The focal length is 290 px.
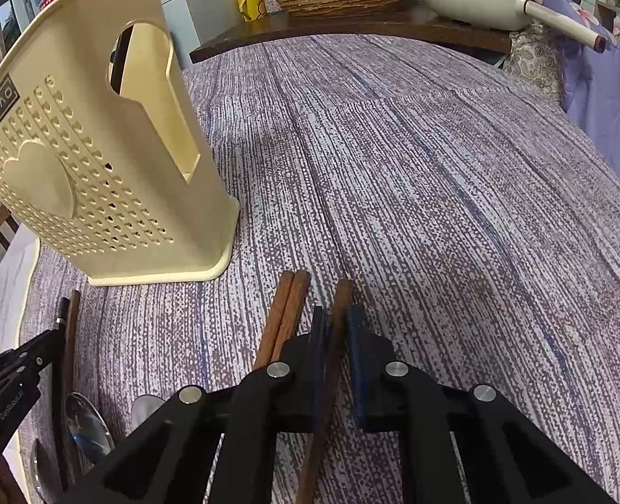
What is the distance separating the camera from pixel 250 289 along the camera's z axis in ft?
0.485

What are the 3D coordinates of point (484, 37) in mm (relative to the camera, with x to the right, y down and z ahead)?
(340, -433, 373)

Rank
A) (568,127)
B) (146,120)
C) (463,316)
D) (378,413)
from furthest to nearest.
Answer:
1. (568,127)
2. (463,316)
3. (146,120)
4. (378,413)

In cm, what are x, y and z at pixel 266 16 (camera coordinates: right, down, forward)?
(-16.9, -77.8, 70.5)

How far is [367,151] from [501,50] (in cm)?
51.7

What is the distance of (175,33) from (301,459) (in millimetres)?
966

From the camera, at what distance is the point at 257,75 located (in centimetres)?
32.2

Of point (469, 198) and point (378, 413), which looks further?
point (469, 198)

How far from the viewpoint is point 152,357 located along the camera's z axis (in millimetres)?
136

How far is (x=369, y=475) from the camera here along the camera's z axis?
0.089 meters

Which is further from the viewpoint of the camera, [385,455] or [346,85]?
[346,85]

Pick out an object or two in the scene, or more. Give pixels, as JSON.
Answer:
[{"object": "utensil holder", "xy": [88, 174]}, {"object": "black chopstick", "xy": [61, 308]}, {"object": "shiny metal spoon", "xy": [86, 426]}, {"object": "single brown wooden chopstick", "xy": [340, 300]}]

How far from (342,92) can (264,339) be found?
0.235 m

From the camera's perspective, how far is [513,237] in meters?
0.133

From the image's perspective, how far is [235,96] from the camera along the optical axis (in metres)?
0.284

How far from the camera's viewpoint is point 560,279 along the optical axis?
112 mm

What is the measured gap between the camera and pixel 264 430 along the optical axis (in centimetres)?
5.8

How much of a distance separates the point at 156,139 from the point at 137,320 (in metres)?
0.111
